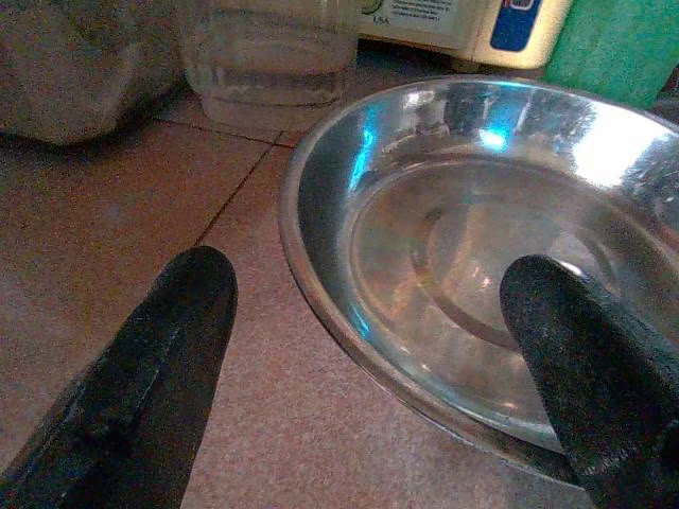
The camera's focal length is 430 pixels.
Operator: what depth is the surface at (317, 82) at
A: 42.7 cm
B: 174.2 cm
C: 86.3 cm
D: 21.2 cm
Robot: D
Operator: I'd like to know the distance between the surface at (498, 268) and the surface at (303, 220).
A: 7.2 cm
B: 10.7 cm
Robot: A
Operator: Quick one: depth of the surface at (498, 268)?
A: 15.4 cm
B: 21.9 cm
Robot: A
